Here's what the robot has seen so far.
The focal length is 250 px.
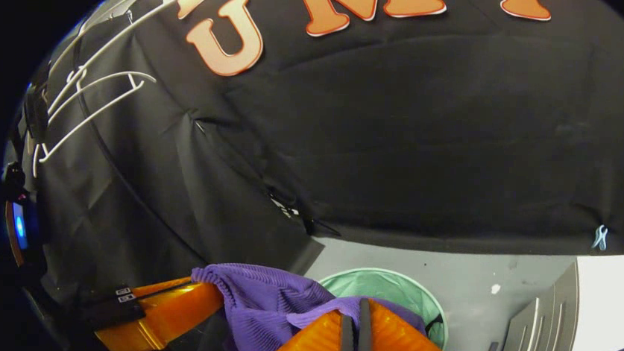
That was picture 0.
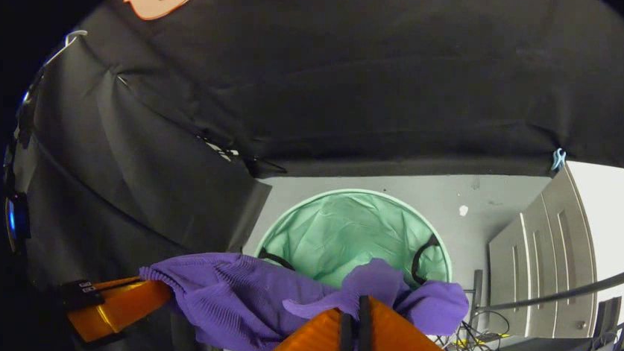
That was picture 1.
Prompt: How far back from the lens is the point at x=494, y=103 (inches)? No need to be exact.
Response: about 25 inches

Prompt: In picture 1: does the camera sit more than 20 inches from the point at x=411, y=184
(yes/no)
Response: yes

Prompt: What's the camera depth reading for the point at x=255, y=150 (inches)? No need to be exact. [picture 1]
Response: about 43 inches

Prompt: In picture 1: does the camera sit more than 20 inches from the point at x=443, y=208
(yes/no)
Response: yes

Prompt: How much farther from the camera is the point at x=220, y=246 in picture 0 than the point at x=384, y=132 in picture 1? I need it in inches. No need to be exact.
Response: 5 inches

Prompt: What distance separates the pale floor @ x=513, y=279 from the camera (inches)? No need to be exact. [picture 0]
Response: about 28 inches

